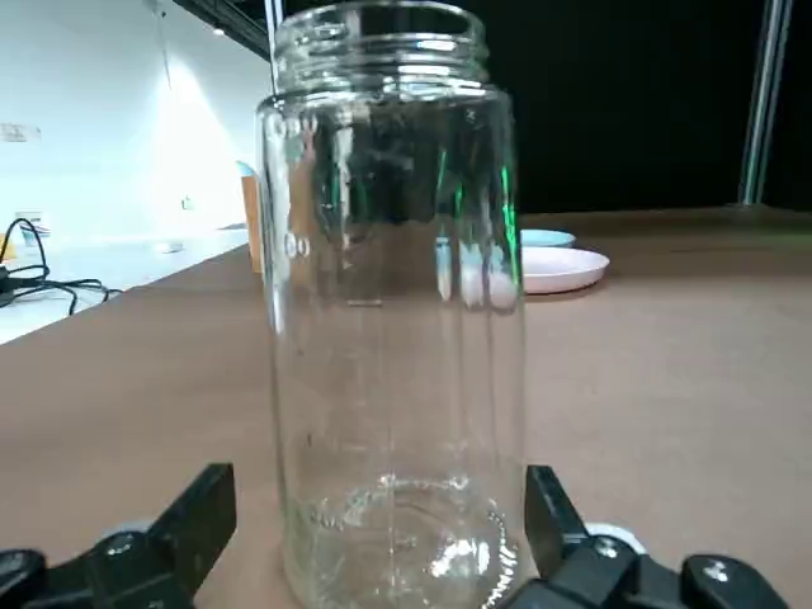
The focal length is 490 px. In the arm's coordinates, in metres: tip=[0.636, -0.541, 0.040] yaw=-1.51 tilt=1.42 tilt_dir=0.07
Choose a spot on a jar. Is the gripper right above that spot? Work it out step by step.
Jar: pixel (393, 265)
Spot straight below the gripper: (391, 570)
Gap right in the image ~ 0.009 m
Gap up in the image ~ -0.012 m, ignoring height (the point only appears above the landing spot because of the viewpoint)
Image right, in the arm's axes = (cos(yaw), sin(yaw)) = (cos(-1.51), sin(-1.51)) = (0.061, -0.998)
Image up, in the arm's axes = (-sin(yaw), cos(yaw)) = (0.998, 0.061)
Move = gap right * image right + gap up * image up = 0.009 * (0.061, -0.998) + (-0.012) * (0.998, 0.061) = (-0.011, -0.010) m
Goal = tip + move = (0.636, -0.541) + (-0.011, -0.010) = (0.625, -0.551) m
Distance to move = sqrt((-0.011)**2 + (-0.010)**2) = 0.015 m
Lined up (within 0.02 m)? 0.015 < 0.02, so yes
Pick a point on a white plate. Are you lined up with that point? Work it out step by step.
White plate: pixel (579, 273)
Spot straight below the gripper: (391, 570)
Gap right in the image ~ 0.174 m
Gap up in the image ~ 0.357 m
Image right, in the arm's axes = (cos(yaw), sin(yaw)) = (cos(-1.51), sin(-1.51)) = (0.061, -0.998)
Image up, in the arm's axes = (-sin(yaw), cos(yaw)) = (0.998, 0.061)
Move = gap right * image right + gap up * image up = 0.174 * (0.061, -0.998) + 0.357 * (0.998, 0.061) = (0.367, -0.152) m
Goal = tip + move = (0.636, -0.541) + (0.367, -0.152) = (1.003, -0.693) m
Distance to move = sqrt(0.367**2 + (-0.152)**2) = 0.397 m
Lined up (within 0.02 m)? 0.397 >= 0.02, so no
